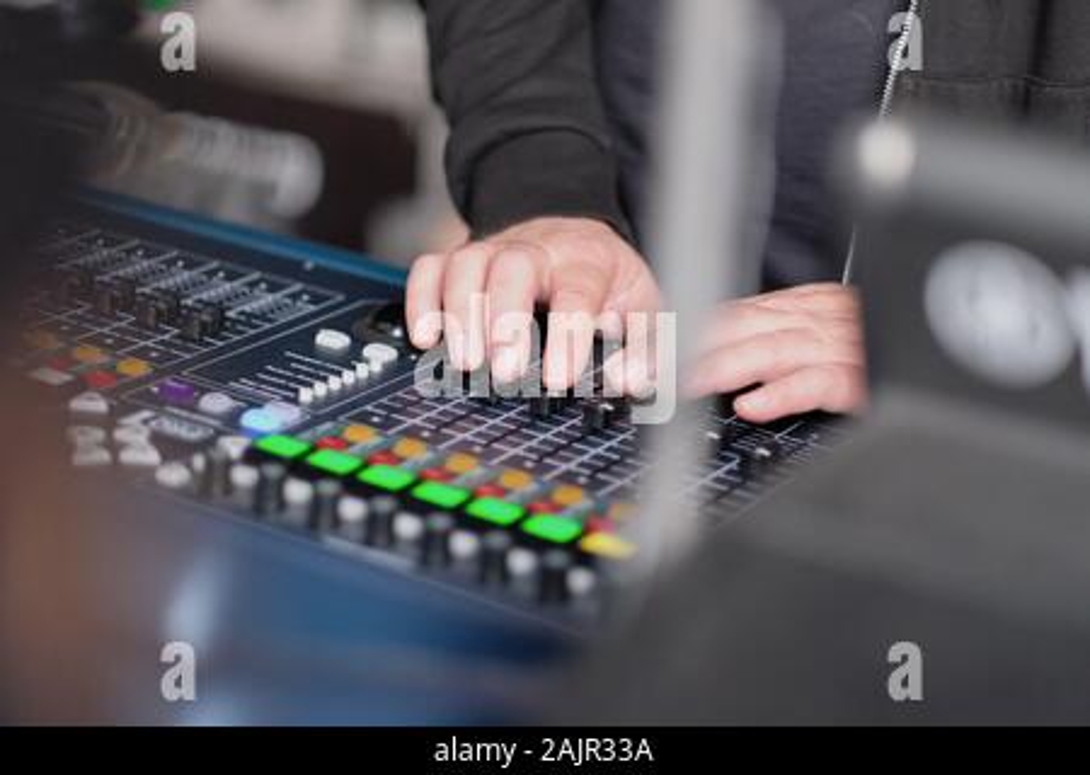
The mixing console has a depth from the camera of 1.39 meters.
